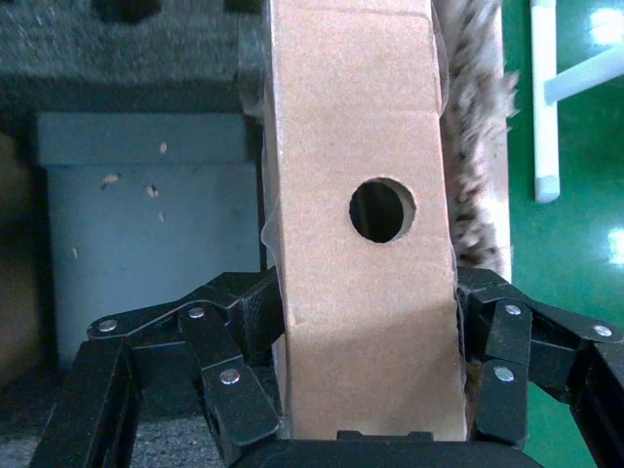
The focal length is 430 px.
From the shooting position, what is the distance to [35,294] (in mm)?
338

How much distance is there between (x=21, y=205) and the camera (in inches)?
13.09

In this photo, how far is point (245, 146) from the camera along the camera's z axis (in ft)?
1.165

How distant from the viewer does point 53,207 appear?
340 millimetres

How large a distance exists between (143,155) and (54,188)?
0.072m

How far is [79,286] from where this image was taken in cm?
34.5

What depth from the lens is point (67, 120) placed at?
1.098ft

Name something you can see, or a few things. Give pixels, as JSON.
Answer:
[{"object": "cardboard box", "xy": [362, 195]}]

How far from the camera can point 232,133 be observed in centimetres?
35.2

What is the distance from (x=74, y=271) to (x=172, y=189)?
99 mm

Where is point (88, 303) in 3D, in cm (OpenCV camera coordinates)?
(-17.7, 5.5, 34.6)

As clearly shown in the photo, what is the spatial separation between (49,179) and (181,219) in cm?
10.2

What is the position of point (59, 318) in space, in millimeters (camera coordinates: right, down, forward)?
(-198, 67, 345)

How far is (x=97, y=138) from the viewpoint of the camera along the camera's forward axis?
33.8 cm

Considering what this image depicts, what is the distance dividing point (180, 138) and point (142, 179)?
4.5 cm
